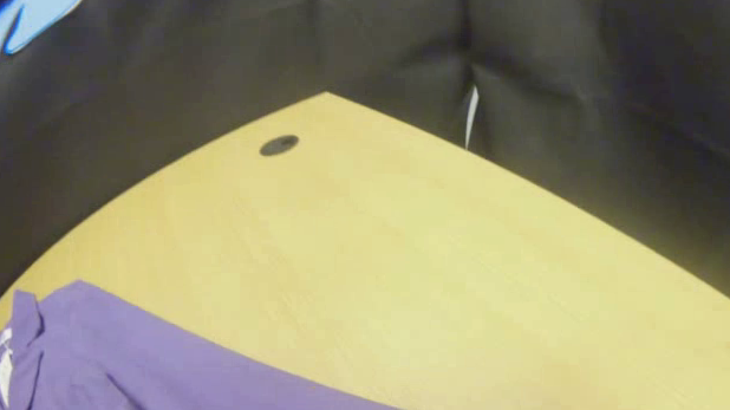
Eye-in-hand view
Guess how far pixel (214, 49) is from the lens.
approximately 50.3 centimeters
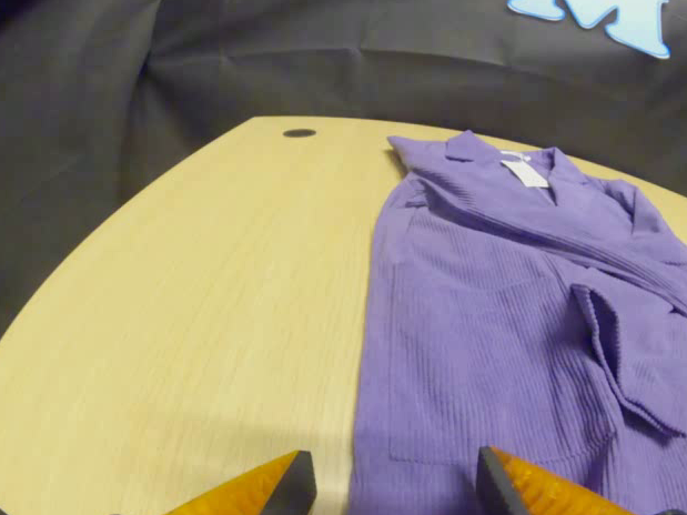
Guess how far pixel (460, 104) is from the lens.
approximately 71.8 centimeters
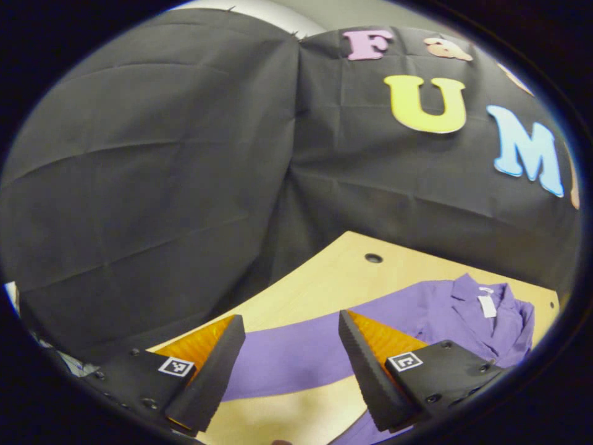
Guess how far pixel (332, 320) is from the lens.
approximately 31.6 centimeters
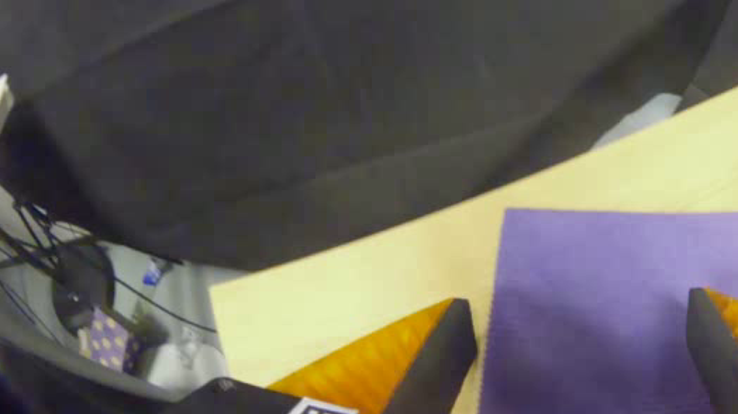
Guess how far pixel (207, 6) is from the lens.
approximately 59.1 centimeters
